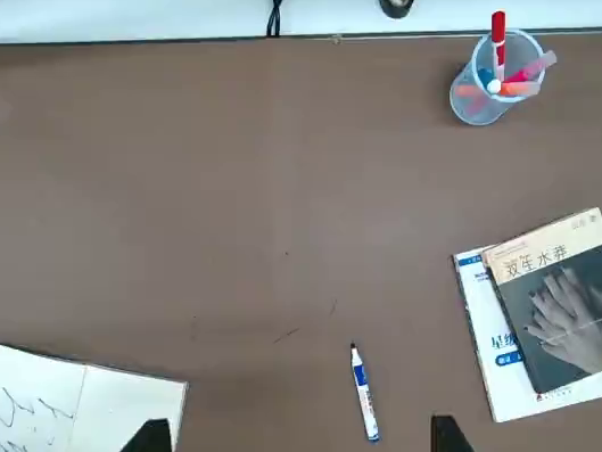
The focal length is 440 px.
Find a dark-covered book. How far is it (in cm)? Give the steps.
Location: (574, 319)
Opposite edges: (539, 229), (595, 372)
Span in pixels = √((595 - 539)² + (372 - 229)²) = 154 px
Real span ≈ 20.7 cm
Distance from the camera = focal length · real span / span in pixels = 440 · 20.7 / 154 = 59.1 cm
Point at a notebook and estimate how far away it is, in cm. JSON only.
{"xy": [48, 421], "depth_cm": 59.0}
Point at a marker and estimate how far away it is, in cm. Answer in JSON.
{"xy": [359, 374], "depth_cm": 60.0}
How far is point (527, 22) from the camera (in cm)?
62.3
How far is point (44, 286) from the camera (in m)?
0.609
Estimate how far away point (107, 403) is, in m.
0.595
